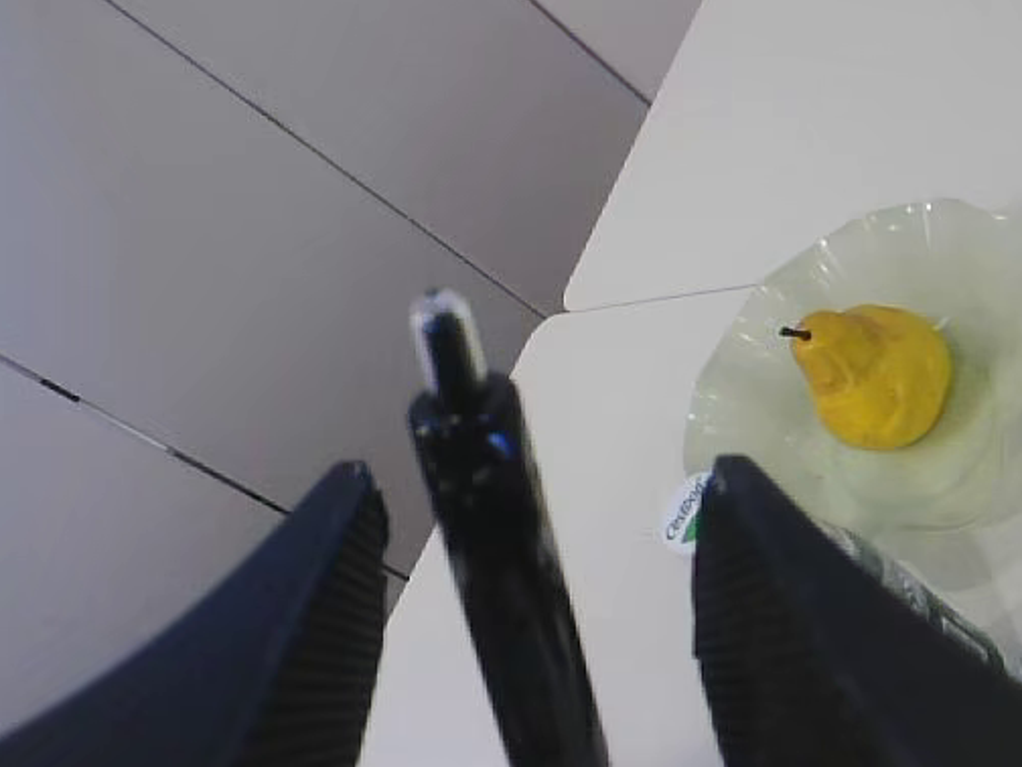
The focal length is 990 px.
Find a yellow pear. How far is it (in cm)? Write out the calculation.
Position in the image: (872, 362)
Opposite edges: (851, 310), (910, 444)
Apparent size = √((910 − 851)² + (444 − 310)²) = 146 px
Actual size ≈ 7.2 cm
Distance = focal length × actual size / apparent size = 990 × 7.2 / 146 = 48.8 cm
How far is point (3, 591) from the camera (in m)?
1.079
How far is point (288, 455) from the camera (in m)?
1.259
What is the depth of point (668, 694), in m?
0.545
